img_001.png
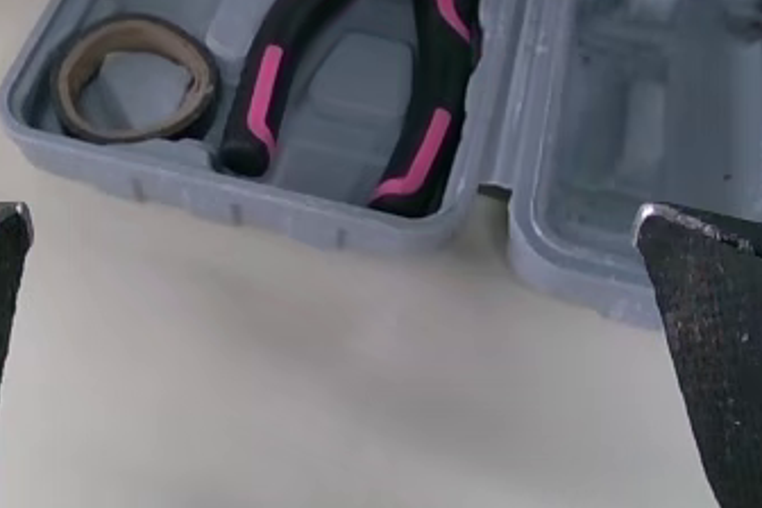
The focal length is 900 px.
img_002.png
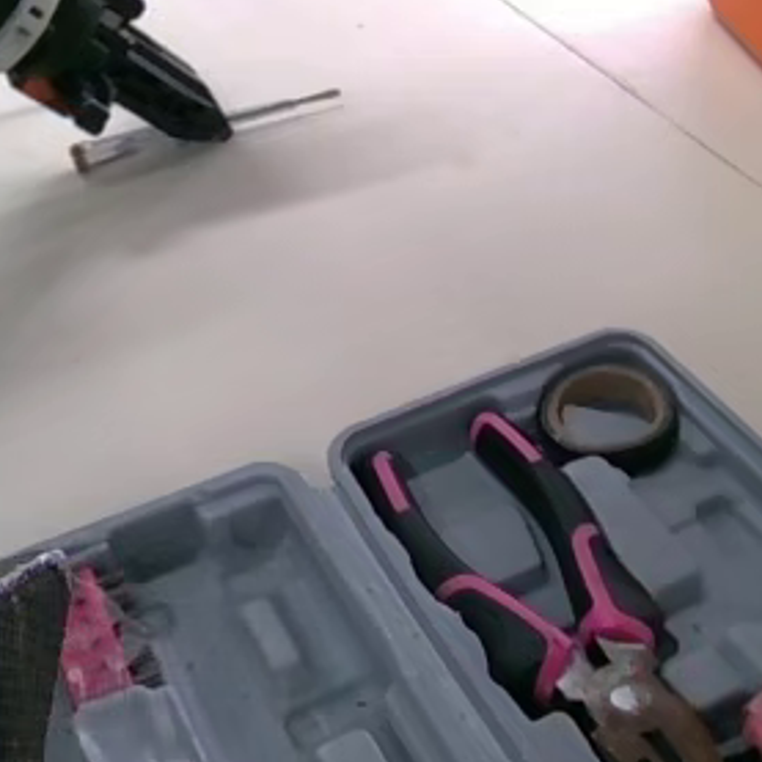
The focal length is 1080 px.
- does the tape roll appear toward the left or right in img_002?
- Right
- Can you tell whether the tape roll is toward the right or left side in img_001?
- Left
